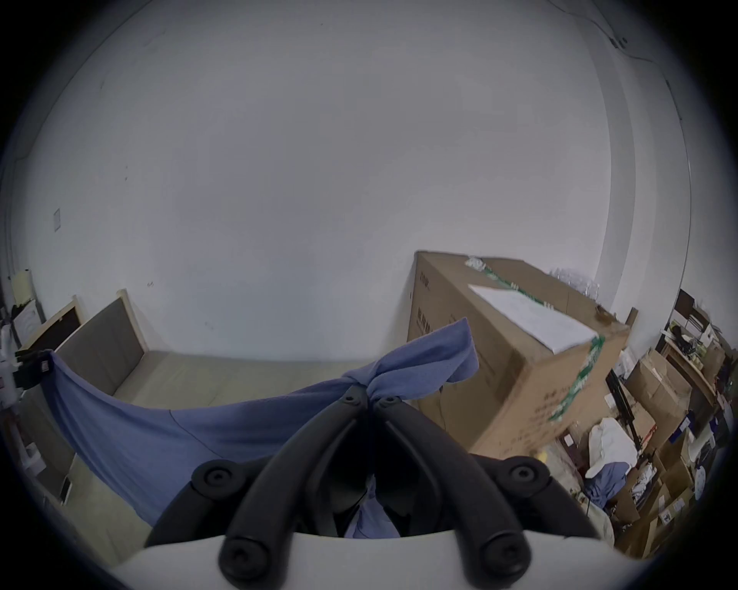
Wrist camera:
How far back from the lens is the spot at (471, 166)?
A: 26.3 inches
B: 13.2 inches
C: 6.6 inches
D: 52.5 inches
A
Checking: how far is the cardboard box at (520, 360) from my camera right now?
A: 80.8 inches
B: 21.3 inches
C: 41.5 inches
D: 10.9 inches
D
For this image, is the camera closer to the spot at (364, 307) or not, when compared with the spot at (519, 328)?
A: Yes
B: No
B
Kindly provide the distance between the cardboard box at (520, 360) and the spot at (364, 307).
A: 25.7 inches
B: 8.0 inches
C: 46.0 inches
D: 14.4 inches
A
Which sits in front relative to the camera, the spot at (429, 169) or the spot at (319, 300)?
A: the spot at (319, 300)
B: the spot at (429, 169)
B
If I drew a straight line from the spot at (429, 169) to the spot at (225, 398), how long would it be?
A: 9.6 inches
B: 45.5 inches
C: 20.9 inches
B
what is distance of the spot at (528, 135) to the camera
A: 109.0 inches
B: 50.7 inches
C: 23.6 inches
C
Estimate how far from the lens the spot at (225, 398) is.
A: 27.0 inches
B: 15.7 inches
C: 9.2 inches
A
